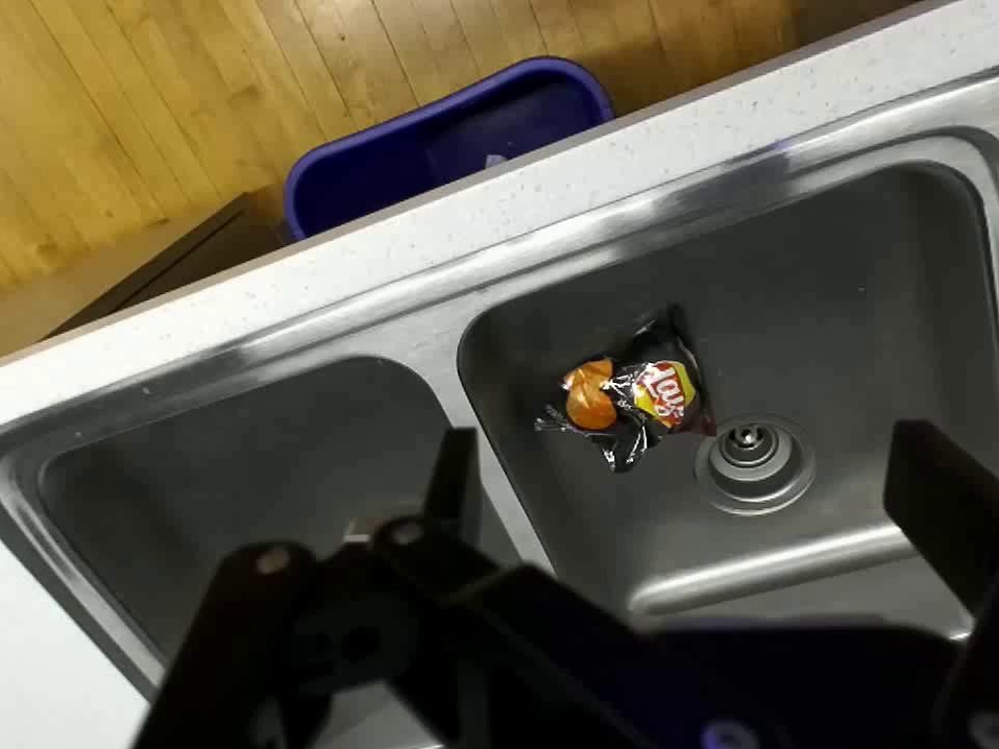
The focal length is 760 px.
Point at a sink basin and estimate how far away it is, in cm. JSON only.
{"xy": [859, 257], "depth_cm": 61.4}
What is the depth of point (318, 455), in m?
0.74
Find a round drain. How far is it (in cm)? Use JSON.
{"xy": [757, 460], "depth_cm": 74.7}
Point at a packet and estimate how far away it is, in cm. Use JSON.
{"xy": [628, 400], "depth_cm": 63.5}
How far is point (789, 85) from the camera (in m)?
0.44
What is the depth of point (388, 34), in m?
1.23
